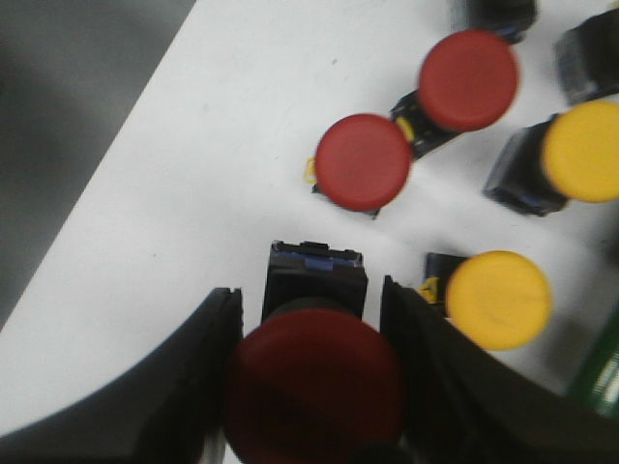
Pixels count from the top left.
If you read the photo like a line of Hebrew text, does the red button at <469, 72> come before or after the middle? before
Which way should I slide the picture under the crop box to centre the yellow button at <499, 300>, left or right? left
